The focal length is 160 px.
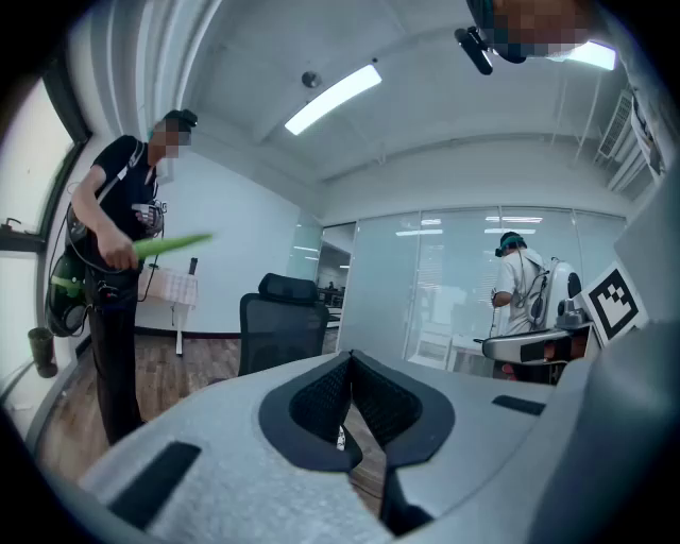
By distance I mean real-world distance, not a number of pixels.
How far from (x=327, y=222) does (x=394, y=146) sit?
188.6 centimetres

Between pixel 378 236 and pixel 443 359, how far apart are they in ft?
6.361

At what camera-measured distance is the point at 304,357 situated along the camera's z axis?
82.2 cm

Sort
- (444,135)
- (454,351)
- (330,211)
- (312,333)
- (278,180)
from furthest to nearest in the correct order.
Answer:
1. (330,211)
2. (278,180)
3. (444,135)
4. (454,351)
5. (312,333)

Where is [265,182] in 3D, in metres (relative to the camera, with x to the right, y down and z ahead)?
(-1.345, -1.532, 2.338)

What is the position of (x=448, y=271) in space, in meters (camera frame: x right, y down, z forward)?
(1.275, -0.018, 1.777)

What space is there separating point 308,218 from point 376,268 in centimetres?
172.2

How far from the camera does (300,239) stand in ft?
9.665

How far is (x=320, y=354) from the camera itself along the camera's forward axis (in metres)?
0.868

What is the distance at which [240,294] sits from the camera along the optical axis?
7.049 feet

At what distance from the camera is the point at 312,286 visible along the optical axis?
3.300ft

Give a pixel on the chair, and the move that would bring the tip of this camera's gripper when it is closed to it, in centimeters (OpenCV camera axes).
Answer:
(282, 324), offset (-36.3, 23.9, 74.0)

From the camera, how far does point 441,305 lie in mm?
1762

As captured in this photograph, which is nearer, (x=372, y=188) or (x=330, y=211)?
(x=372, y=188)

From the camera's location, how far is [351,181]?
305.6 centimetres

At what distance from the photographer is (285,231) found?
268.9cm

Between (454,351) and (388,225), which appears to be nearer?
(454,351)

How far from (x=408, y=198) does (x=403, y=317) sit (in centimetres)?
176.8
